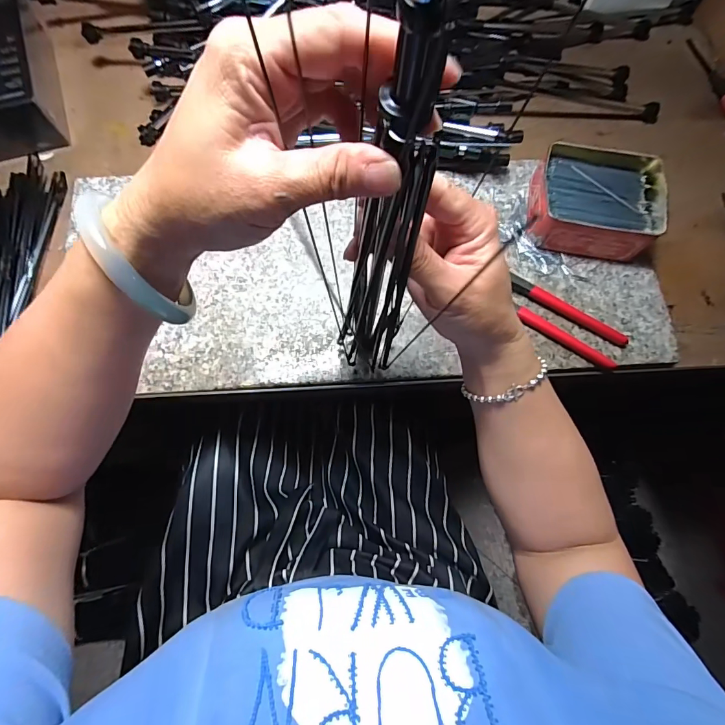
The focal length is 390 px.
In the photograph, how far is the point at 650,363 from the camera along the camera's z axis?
413 millimetres

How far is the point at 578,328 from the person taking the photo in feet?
1.371

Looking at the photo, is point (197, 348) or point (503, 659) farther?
point (197, 348)

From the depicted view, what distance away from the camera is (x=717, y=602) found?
4.187 feet

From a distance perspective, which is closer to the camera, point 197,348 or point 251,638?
point 251,638

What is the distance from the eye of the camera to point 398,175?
0.492ft

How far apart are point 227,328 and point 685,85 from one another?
2.259ft

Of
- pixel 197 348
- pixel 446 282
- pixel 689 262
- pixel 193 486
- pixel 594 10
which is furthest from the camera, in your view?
pixel 594 10

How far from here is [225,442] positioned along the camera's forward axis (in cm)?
47.3

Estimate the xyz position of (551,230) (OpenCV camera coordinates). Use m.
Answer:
(0.192, -0.133, 0.410)

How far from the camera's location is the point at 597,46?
57.9cm

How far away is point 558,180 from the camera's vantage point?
0.433 meters

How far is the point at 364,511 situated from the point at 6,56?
2.189ft

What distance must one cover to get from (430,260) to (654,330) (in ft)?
1.111

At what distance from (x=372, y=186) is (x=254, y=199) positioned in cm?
4.5

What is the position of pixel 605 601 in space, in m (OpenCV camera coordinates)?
(0.160, 0.158, 0.259)

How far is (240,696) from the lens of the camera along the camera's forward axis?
0.616ft

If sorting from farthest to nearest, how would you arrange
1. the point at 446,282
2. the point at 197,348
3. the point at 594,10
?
the point at 594,10 > the point at 197,348 > the point at 446,282

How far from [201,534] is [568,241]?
511mm

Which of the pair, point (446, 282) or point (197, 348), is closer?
point (446, 282)

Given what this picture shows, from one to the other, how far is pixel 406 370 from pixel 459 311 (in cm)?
17.6

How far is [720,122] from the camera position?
0.540 metres

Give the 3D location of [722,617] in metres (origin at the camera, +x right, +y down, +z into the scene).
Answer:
(1.159, 0.827, 1.273)
